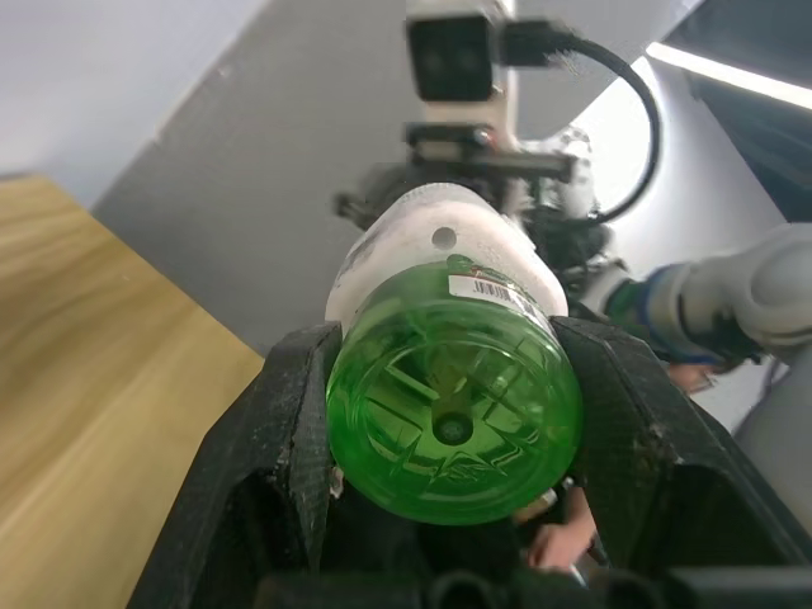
Q: What width must the gripper clear to close on the green bottle at (454, 399)?
A: about 42 millimeters
Q: If I'm looking through this camera, how far away is the green bottle at (454, 399)?
A: about 81 millimeters
